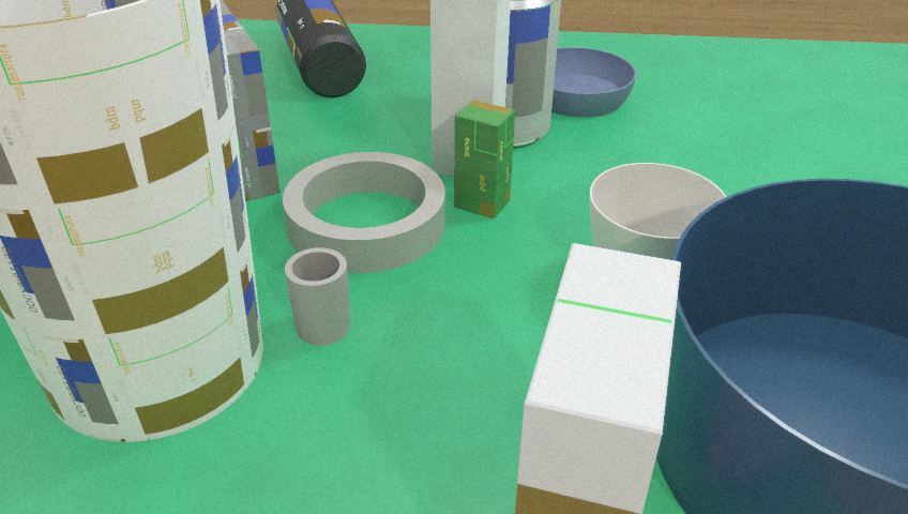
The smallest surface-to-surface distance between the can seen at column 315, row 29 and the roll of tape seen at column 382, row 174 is 5.0 in.
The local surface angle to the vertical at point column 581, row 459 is 0°.
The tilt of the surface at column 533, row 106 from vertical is 0°.
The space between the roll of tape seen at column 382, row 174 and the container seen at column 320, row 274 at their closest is 1.3 in.
